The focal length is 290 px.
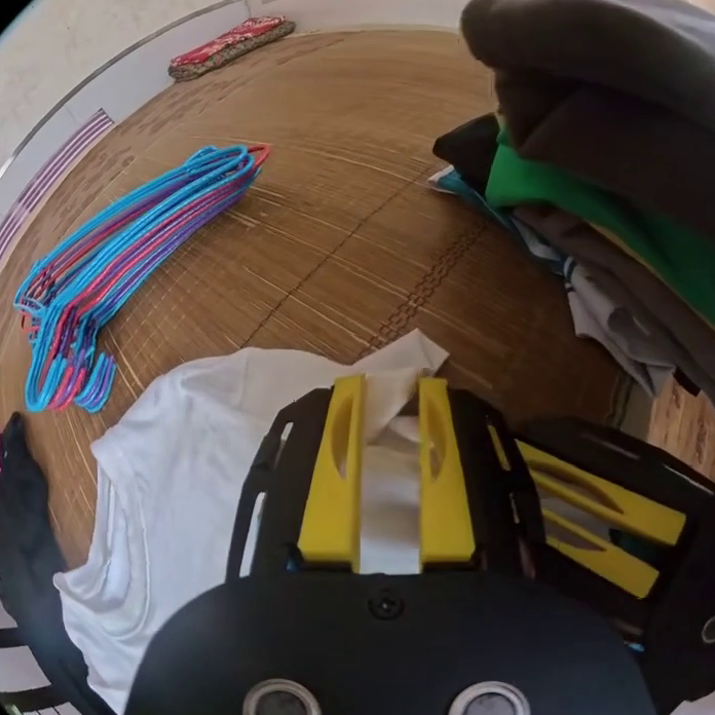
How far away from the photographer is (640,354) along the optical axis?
0.161 meters

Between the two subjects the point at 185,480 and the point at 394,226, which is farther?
the point at 394,226

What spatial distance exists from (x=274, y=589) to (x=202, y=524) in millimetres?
199

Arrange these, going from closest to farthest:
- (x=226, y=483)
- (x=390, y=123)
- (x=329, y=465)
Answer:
(x=329, y=465) < (x=226, y=483) < (x=390, y=123)

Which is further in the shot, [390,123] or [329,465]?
[390,123]

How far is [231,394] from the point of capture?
0.738ft

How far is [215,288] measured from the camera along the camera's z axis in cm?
28.3

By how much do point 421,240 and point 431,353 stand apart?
12.0 centimetres

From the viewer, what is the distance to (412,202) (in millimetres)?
284

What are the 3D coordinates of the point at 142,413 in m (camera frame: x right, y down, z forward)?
(-0.208, 0.049, 0.235)

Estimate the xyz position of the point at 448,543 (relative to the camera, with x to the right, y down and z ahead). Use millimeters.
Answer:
(20, 44, 57)

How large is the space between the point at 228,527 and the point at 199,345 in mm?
163

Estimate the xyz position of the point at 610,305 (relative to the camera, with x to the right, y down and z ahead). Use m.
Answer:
(0.185, -0.043, 0.160)

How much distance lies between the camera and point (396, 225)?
27.3cm

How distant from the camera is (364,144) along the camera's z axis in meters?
0.347

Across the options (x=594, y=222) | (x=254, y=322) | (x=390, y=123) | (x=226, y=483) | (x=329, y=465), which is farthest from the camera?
(x=390, y=123)

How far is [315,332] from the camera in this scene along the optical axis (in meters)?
0.239

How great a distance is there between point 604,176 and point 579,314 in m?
0.154

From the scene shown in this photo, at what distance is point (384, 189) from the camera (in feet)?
0.982

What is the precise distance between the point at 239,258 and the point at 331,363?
0.170 meters

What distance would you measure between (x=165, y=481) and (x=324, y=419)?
0.687 feet

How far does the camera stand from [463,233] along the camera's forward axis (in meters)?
0.258
